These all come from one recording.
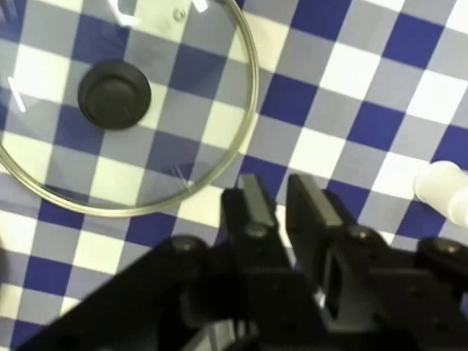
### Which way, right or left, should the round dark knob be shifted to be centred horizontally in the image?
right

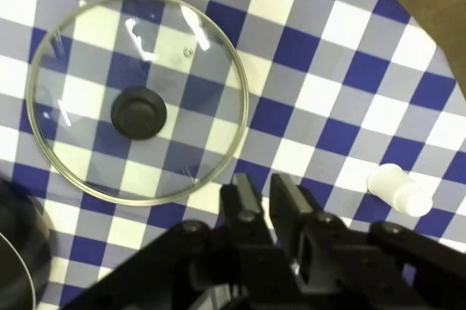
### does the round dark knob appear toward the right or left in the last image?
left

